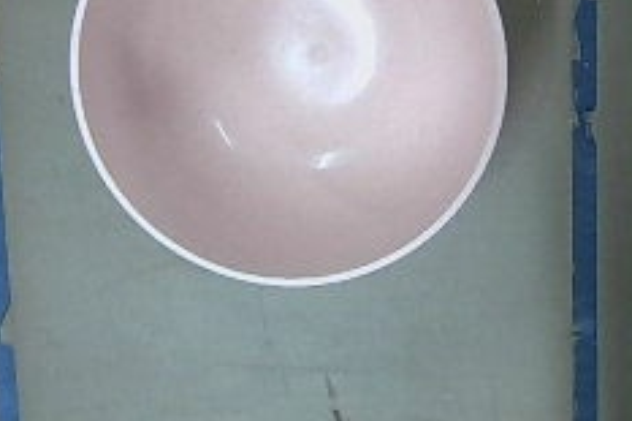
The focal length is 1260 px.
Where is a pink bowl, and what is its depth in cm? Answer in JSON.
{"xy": [291, 44], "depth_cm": 48.7}
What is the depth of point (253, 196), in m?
0.48
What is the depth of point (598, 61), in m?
0.49
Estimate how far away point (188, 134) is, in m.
0.48
